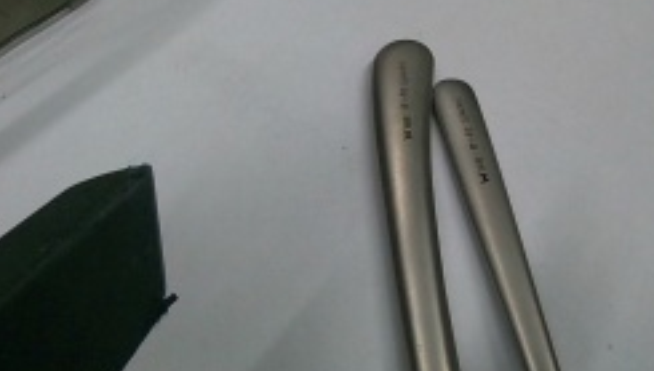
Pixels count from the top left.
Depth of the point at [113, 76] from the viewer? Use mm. Approximately 171 mm.
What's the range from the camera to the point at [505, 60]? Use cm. Around 17.6 cm.
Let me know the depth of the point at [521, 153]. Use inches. Close to 6.2 in.
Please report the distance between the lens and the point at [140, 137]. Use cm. Close to 15.9 cm.
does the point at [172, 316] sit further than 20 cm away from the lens No.
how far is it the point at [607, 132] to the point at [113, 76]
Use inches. 5.6 in
